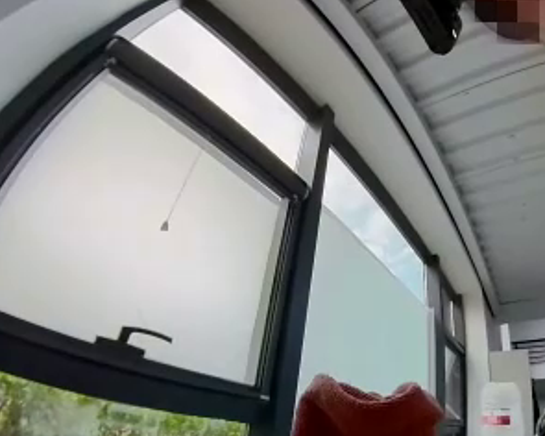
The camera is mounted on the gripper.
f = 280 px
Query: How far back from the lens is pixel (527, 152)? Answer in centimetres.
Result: 168.7 centimetres
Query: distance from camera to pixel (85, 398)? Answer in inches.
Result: 19.7 inches
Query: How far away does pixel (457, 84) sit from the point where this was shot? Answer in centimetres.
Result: 161.6 centimetres
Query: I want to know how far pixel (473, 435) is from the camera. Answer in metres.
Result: 1.611 metres
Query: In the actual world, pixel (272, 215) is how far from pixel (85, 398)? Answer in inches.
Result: 34.1 inches
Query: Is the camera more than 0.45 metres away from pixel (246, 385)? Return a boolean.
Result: true
